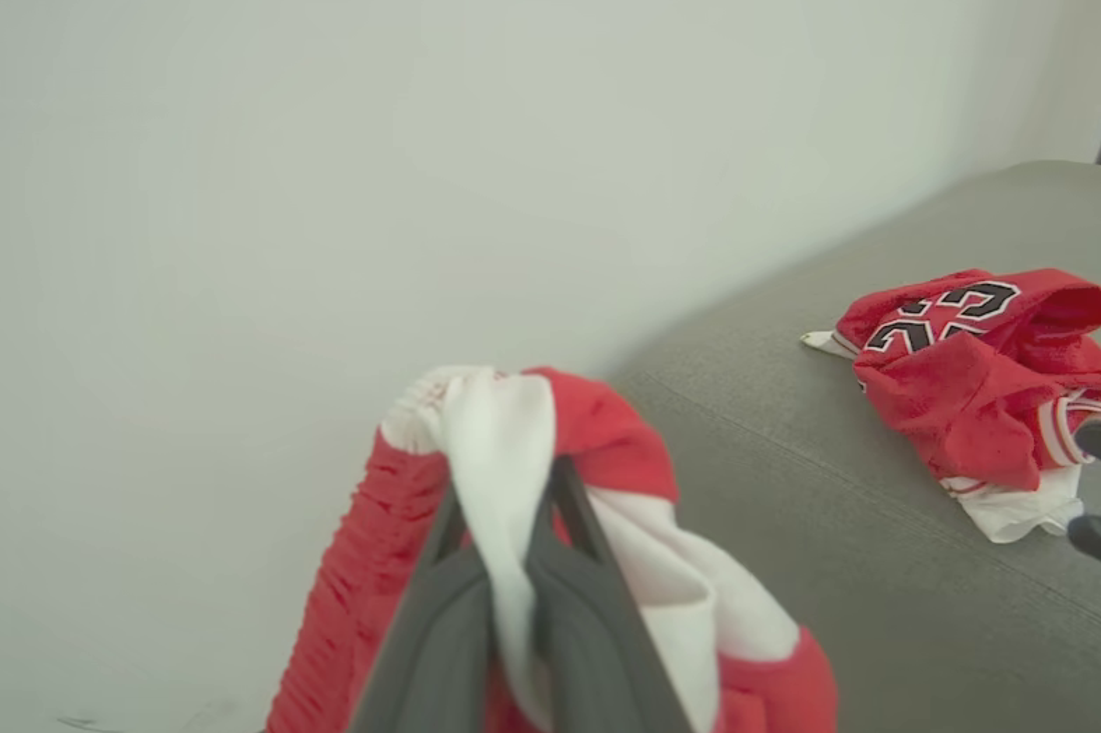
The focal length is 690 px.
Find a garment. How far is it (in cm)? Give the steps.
Location: (984, 369)
Endpoints: (916, 450), (1091, 283)
Span in the image = √((1091 - 916)² + (450 - 283)²) = 242 px
True span ≈ 15.9 cm
Depth = focal length · true span / span in the image = 690 · 15.9 / 242 = 45.3 cm
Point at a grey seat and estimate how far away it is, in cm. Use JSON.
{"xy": [1059, 719], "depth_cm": 42.6}
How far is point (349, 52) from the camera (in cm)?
45.2
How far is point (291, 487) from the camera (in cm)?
57.0
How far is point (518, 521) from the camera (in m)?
0.082
